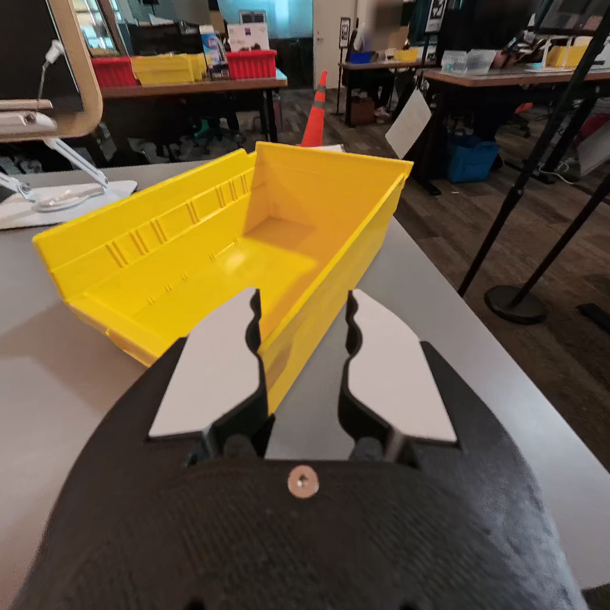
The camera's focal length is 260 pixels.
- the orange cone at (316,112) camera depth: 2.58 m
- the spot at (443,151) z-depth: 2.19 m
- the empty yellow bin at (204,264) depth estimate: 0.32 m
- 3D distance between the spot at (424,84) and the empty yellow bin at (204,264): 2.77 m
